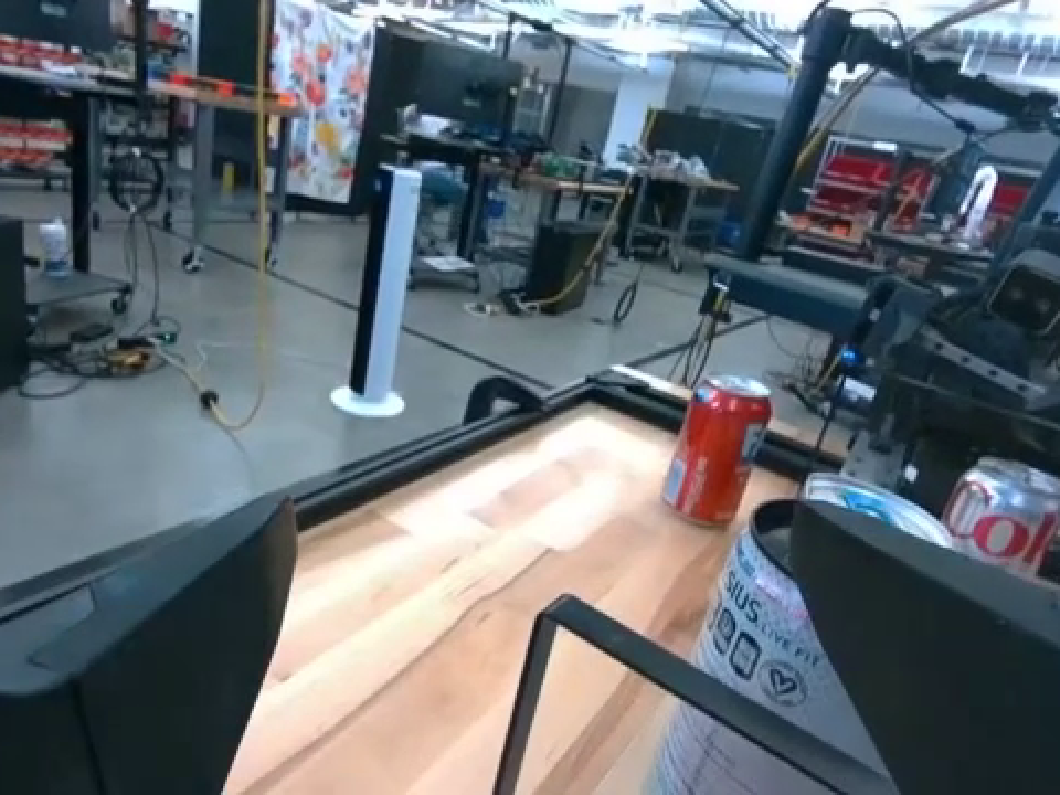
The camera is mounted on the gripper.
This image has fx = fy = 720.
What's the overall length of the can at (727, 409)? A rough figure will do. 129 millimeters.
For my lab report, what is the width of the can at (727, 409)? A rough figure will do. 61 millimeters.
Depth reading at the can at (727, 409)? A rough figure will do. 583 millimeters.
